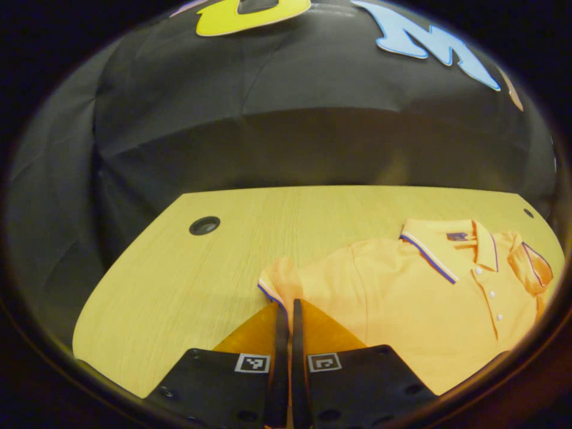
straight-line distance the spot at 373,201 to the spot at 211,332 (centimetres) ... 33
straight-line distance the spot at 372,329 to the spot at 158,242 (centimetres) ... 32
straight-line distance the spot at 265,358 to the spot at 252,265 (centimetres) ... 15
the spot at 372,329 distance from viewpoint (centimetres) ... 12
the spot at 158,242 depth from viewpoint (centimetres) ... 26
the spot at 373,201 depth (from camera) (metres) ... 0.32
